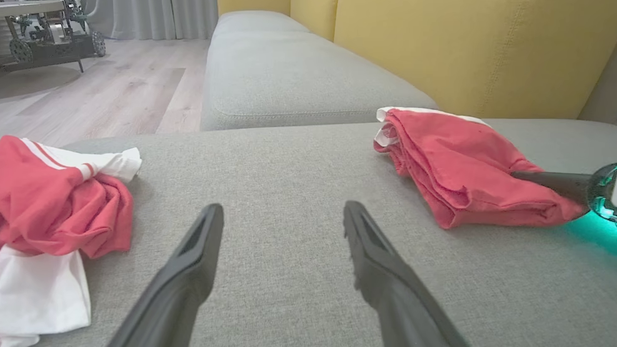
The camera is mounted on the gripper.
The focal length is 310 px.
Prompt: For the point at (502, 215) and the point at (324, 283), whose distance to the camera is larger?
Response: point at (502, 215)

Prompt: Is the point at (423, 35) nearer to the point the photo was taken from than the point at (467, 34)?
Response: nope

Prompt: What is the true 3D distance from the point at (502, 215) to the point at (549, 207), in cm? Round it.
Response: 4

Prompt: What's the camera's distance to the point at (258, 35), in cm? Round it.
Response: 129

